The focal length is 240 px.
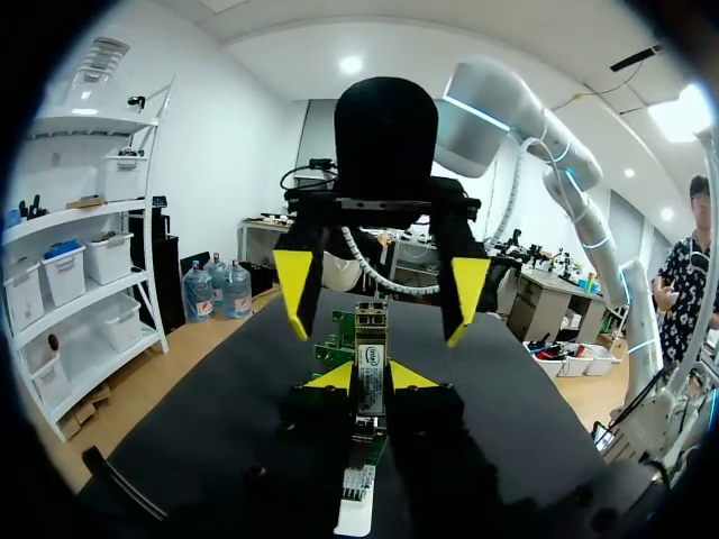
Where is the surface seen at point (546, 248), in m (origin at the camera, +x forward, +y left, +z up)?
(2.596, -2.431, 0.359)

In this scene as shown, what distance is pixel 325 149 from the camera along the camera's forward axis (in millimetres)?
2939

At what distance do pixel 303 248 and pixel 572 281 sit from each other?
10.307 ft

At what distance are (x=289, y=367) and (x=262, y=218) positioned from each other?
2.755m

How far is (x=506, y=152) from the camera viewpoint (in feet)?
8.310

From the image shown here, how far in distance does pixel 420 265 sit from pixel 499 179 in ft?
5.338

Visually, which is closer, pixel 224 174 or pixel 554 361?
pixel 554 361

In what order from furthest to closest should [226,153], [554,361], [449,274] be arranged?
[226,153]
[554,361]
[449,274]

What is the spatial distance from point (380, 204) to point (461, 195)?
0.190 ft

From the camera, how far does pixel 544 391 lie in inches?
13.46

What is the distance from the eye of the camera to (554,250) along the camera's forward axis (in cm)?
256.9

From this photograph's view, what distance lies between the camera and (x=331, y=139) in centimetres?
288.2

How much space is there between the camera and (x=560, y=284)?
1.709 metres

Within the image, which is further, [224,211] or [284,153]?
[284,153]

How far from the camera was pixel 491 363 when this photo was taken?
0.446m

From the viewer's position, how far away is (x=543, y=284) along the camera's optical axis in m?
1.535

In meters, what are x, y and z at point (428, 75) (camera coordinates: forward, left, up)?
(1.722, -0.592, 2.033)

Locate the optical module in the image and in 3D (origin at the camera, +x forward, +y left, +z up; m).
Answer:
(370,357), at (0.108, 0.000, -0.040)
